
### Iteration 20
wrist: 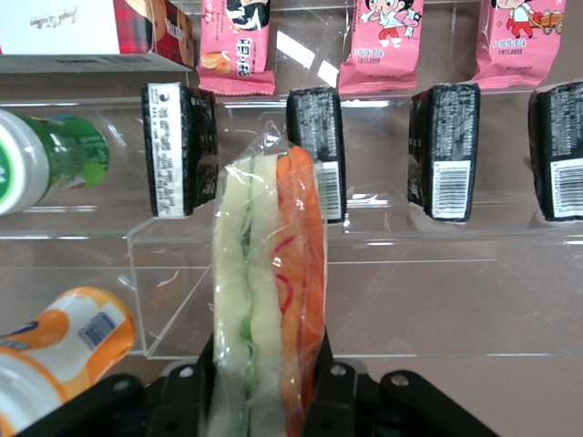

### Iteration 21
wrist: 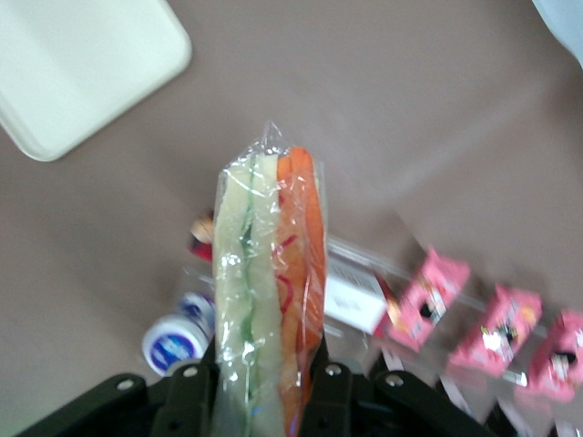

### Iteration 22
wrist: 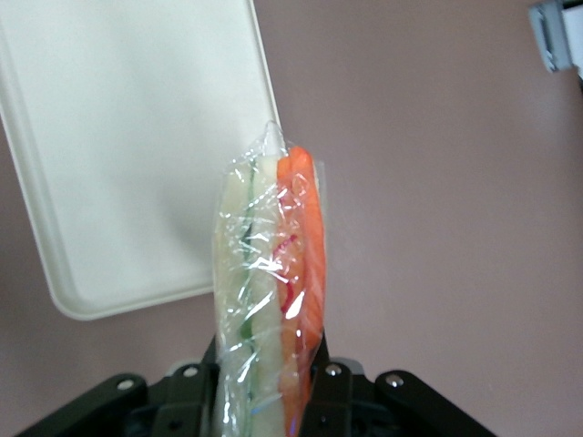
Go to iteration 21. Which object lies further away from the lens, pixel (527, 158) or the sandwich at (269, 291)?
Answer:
pixel (527, 158)
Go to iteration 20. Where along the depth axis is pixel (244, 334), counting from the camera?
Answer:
12.6 cm
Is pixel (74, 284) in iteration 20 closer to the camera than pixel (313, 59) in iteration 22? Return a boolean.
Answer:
true
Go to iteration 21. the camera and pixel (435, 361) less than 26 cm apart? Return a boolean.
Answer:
false
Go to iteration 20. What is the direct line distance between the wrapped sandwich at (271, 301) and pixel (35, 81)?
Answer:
32.9 cm
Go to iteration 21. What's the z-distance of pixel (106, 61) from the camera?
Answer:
44.8 cm
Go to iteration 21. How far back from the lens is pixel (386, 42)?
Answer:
44.1 cm
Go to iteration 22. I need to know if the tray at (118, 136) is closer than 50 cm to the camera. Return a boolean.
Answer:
true
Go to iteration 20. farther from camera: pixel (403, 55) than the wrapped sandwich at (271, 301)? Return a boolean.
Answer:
true
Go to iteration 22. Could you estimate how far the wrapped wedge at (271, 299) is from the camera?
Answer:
14.1 cm
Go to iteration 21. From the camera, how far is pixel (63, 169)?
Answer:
47.4 cm
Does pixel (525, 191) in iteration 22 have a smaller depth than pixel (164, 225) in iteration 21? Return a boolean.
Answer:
true
